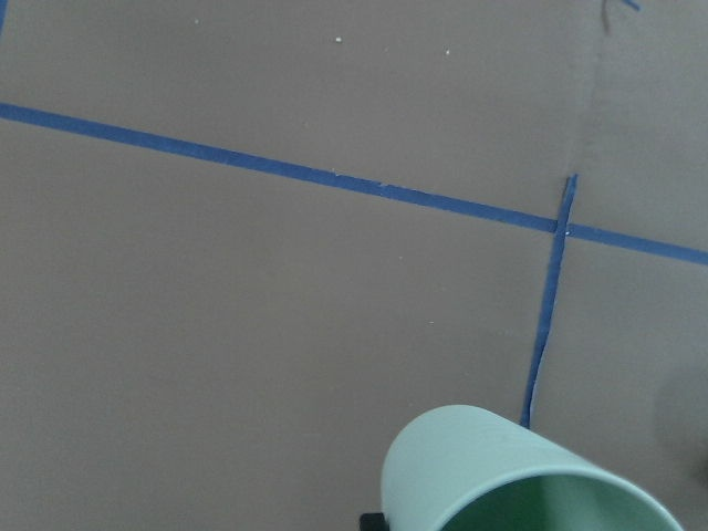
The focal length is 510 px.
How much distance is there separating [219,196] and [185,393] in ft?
0.436

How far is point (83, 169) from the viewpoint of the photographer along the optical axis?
1.095 feet

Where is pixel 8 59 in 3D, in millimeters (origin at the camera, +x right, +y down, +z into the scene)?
(-223, -134, 328)

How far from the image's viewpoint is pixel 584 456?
0.371 m

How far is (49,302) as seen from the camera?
1.086 ft

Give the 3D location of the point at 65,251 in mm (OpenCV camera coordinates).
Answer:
(-187, -10, 332)

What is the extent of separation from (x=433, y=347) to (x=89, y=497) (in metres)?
0.248

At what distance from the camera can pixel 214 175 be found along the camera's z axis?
1.125 feet

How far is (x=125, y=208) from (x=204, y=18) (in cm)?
13.7

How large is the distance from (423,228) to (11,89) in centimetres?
28.4

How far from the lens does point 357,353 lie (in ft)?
1.159

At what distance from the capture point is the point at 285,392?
34.7 cm

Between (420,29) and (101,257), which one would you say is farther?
(420,29)

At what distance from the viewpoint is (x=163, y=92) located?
339mm

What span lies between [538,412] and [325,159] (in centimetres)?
23.4

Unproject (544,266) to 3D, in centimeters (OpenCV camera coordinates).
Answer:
(13.7, -0.1, 36.9)

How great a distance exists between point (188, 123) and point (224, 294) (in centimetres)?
11.6

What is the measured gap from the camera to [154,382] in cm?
33.8

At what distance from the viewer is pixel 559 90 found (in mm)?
370

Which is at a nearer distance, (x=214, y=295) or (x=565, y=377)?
(x=214, y=295)

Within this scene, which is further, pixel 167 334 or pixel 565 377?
pixel 565 377
